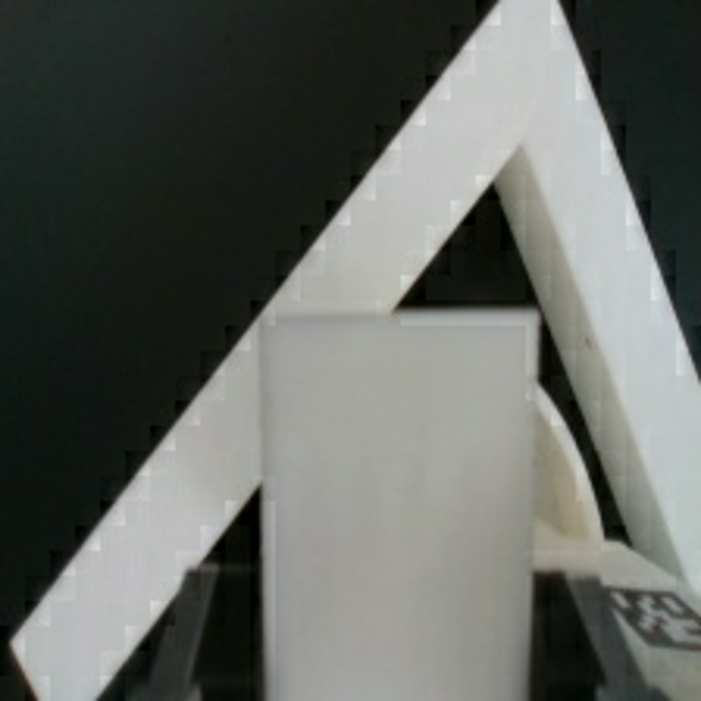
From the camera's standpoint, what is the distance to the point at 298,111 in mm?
156

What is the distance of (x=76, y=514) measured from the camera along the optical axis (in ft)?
0.522

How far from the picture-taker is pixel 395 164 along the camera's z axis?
0.424 ft

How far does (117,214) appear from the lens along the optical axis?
15.5 centimetres

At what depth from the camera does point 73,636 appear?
13.0 cm

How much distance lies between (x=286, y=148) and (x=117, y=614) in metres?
0.089

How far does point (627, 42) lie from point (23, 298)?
198 millimetres

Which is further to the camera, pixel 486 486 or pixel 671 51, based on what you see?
pixel 671 51

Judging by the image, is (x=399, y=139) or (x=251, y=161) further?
(x=251, y=161)

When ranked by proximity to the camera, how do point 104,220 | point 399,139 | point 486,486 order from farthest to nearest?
point 104,220 → point 399,139 → point 486,486

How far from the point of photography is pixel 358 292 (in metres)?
0.130

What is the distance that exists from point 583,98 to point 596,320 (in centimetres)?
3.3

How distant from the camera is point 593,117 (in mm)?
131

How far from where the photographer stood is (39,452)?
0.157 metres

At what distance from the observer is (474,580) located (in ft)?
0.341

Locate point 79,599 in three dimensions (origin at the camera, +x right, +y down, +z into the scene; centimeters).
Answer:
(-7.2, 3.7, 13.0)

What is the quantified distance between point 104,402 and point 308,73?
0.087m

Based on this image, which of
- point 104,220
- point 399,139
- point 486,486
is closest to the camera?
point 486,486

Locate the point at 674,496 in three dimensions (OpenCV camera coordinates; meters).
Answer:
(0.089, 0.024, 0.138)

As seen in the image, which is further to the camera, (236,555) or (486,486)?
(236,555)

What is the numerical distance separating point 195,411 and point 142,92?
64 millimetres

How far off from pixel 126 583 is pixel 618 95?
170mm

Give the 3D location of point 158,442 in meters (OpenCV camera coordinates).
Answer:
(-0.063, 0.018, 0.159)
